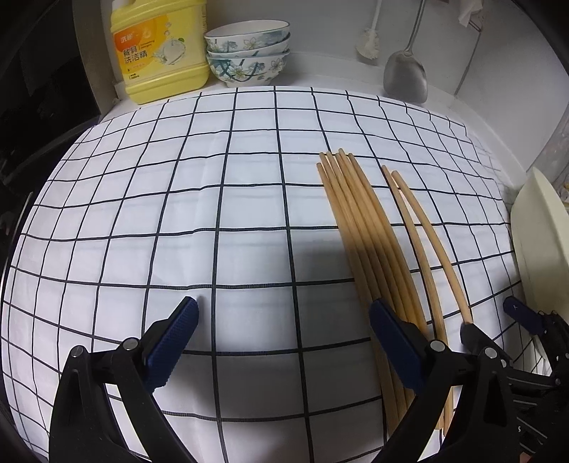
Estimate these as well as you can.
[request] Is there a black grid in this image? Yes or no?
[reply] Yes
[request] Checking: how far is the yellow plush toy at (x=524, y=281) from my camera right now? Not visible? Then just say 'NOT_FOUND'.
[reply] NOT_FOUND
